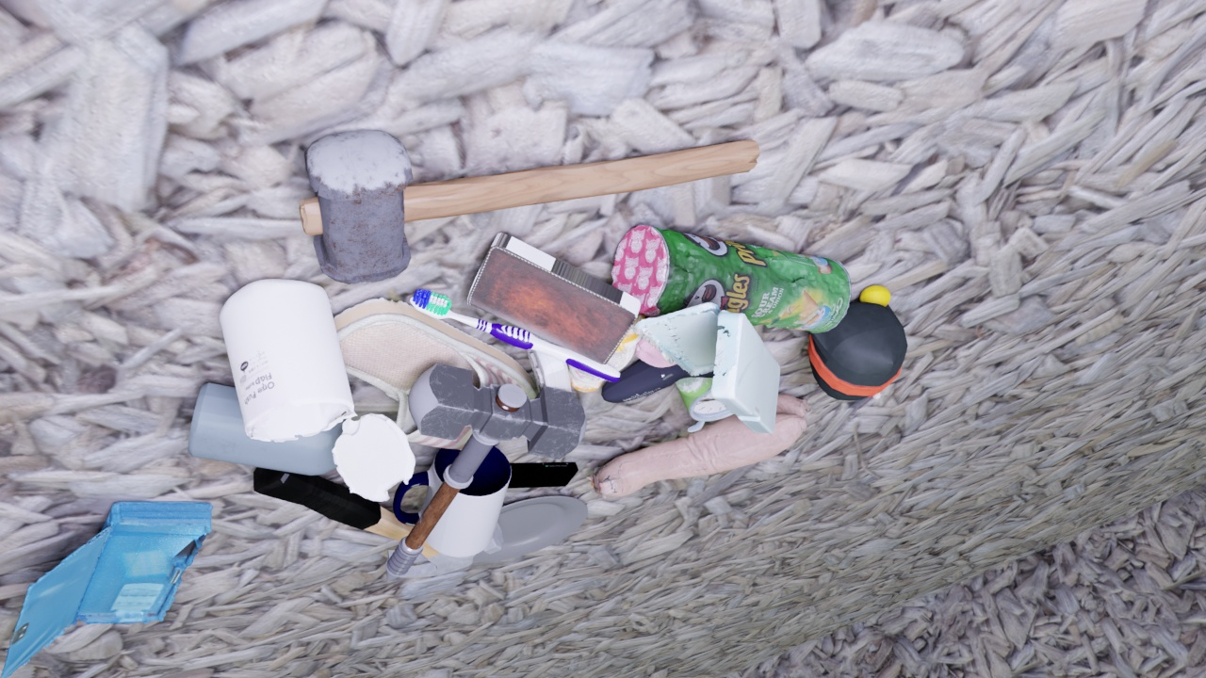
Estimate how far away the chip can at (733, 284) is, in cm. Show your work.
Opposite edges: (612, 264), (849, 306)
Real size across the line of sight ≈ 20.7 cm
Apparent size = sqrt((849 - 612)^2 + (306 - 264)^2) = 241 px
Focal length ≈ 860 px
Depth = focal length * real size / apparent size = 860 * 20.7 / 241 = 73.9 cm
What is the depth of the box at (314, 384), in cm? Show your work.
Opposite edges: (252, 282), (374, 502)
Real size across the line of sight ≈ 18.1 cm
Apparent size = sqrt((374 - 252)^2 + (502 - 282)^2) = 252 px
Depth = focal length * real size / apparent size = 860 * 18.1 / 252 = 61.8 cm
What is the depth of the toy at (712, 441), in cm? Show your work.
Opposite edges: (598, 493), (806, 415)
Real size across the line of sight ≈ 26.2 cm
Apparent size = sqrt((806 - 598)^2 + (493 - 415)^2) = 222 px
Depth = focal length * real size / apparent size = 860 * 26.2 / 222 = 101.5 cm
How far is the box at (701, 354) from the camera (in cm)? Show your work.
Opposite edges: (644, 319), (773, 431)
Real size across the line of sight ≈ 14.3 cm
Apparent size = sqrt((773 - 644)^2 + (431 - 319)^2) = 171 px
Depth = focal length * real size / apparent size = 860 * 14.3 / 171 = 71.9 cm
